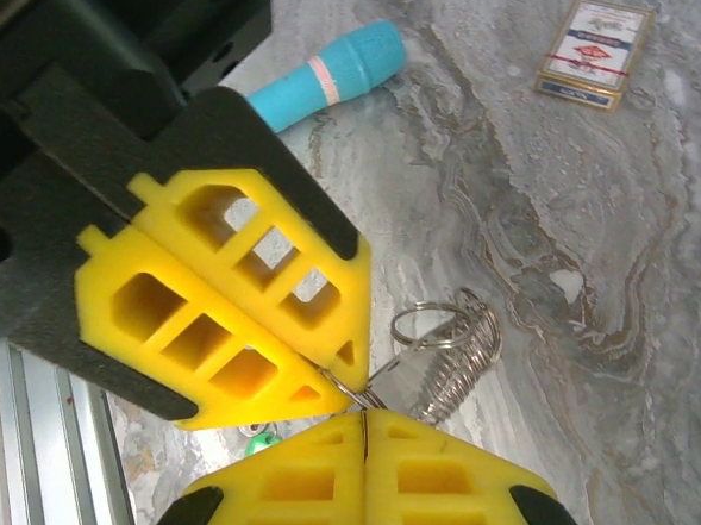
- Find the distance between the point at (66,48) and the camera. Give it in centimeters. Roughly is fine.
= 6
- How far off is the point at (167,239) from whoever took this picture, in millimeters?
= 74
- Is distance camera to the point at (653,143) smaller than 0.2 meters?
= no
